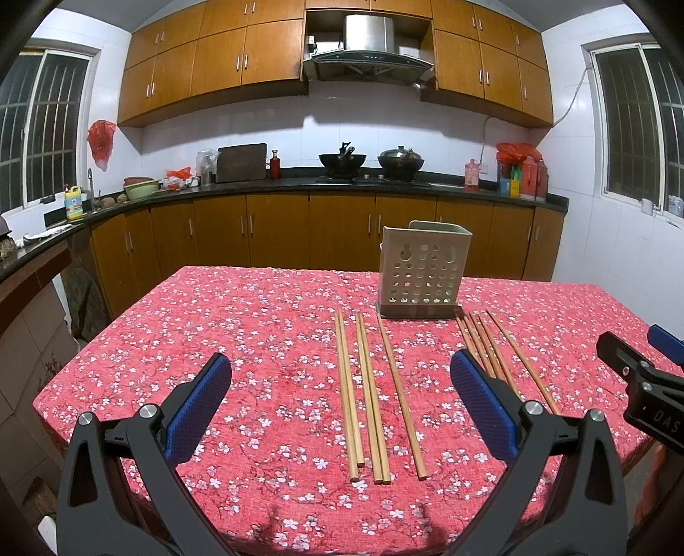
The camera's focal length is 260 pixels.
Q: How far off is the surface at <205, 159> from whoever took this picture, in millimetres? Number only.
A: 1752
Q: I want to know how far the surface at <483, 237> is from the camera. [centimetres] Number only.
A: 156
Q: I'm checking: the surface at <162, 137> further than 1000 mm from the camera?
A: Yes.
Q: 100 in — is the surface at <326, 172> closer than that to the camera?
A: Yes.
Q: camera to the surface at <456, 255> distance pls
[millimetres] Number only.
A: 367
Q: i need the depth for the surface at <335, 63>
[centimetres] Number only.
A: 130
